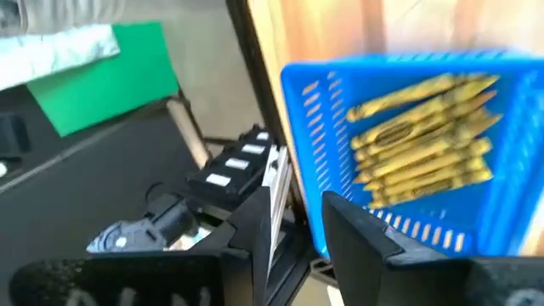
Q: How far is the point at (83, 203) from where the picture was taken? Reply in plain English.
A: The point at (83, 203) appears at a camera distance of 1.696 m.
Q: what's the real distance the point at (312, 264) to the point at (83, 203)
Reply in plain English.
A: The distance from the point at (312, 264) to the point at (83, 203) is 1.883 m.
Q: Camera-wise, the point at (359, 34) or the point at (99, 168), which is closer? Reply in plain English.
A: Of the point at (359, 34) and the point at (99, 168), nearest the camera position is the point at (359, 34).
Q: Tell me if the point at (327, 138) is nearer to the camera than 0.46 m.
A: yes
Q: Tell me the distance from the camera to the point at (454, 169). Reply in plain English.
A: The point at (454, 169) appears at a camera distance of 0.170 m.
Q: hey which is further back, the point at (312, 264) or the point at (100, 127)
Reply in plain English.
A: Between the point at (100, 127) and the point at (312, 264), the one that lies farther from the camera is the point at (100, 127).
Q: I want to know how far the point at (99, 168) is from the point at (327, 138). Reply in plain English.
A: The actual distance between the point at (99, 168) and the point at (327, 138) is close to 1.933 m.
